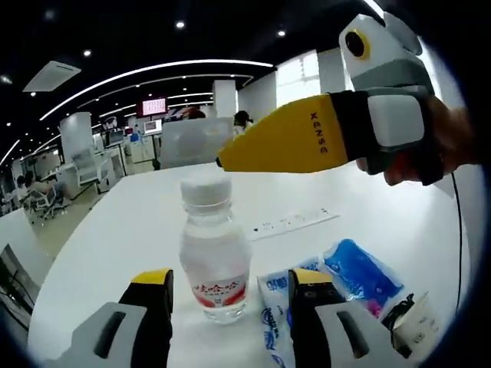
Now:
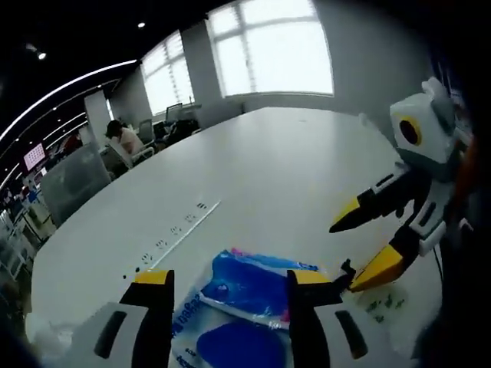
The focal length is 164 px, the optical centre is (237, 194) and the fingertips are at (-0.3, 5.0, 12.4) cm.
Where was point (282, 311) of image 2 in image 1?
[371, 299]
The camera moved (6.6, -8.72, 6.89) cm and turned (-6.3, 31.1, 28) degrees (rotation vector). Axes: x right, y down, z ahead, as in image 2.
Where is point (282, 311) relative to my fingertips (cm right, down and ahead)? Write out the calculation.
In image 1: (371, 299)
Lens distortion: too large to triangulate
Estimated depth ≈ 14.4 cm
Right of the camera ≈ 5.1 cm
Down from the camera ≈ 13.2 cm
Offset = (right, down, depth) - fingertips = (5.1, 13.2, 14.4) - (-0.3, 5.0, 12.4) = (5.4, 8.2, 2.0) cm
Would the fingertips close on that exact spot? no
